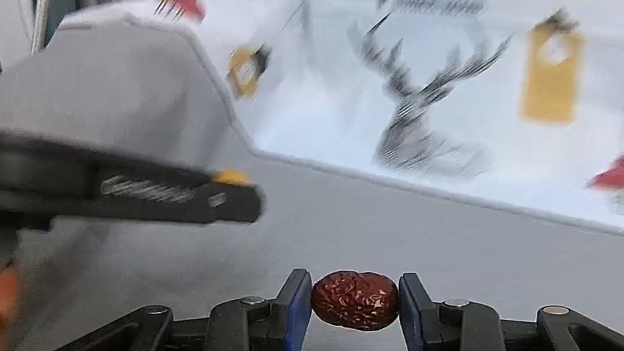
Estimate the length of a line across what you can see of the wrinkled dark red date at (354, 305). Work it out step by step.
Physical size ≈ 1.8 cm
Edges: (353, 329), (356, 272)
Size in the image = √((356 - 353)² + (329 - 272)²) = 57 px
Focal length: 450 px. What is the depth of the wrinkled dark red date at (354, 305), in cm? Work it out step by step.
Depth = focal length · physical size / size in the image = 450 · 1.8 / 57 = 14.2 cm
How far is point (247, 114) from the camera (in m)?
0.512
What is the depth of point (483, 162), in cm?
47.7
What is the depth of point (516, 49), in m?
0.488
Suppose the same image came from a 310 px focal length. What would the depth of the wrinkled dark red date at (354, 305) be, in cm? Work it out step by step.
Depth = focal length · physical size / size in the image = 310 · 1.8 / 57 = 9.8 cm
